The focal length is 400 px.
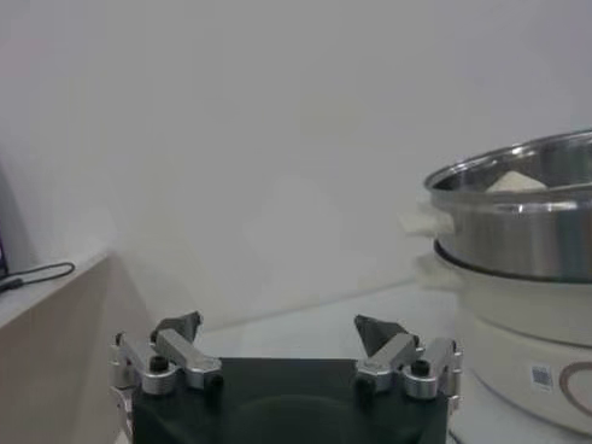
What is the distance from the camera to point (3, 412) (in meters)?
0.78

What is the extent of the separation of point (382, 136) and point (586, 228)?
1.341 feet

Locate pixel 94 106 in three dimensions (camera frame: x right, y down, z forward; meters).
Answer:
(-0.354, -0.202, 0.667)

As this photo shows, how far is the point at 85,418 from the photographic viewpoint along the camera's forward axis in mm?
778

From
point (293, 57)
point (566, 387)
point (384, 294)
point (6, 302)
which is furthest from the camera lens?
point (384, 294)

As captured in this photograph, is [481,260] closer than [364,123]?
Yes

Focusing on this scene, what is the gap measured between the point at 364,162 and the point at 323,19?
0.24 m

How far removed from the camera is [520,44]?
65.2 cm

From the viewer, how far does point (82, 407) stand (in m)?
0.77

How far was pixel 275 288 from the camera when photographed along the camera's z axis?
72.8 cm

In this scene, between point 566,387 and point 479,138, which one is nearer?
point 566,387

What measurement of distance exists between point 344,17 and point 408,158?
0.25 meters

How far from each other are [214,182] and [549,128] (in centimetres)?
56.3

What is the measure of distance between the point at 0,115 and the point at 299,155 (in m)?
0.54

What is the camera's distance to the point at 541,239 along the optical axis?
32.6cm

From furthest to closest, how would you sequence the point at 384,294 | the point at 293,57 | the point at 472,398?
the point at 384,294 → the point at 293,57 → the point at 472,398

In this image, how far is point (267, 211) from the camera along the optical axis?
70.3 centimetres

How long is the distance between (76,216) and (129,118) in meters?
0.21

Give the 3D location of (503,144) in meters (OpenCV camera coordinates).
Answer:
(0.342, -0.129, 0.684)

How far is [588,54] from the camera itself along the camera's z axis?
654 mm

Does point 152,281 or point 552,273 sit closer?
point 552,273

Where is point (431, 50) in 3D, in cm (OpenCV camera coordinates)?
(21.6, -27.6, 65.5)

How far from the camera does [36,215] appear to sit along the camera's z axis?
699 mm
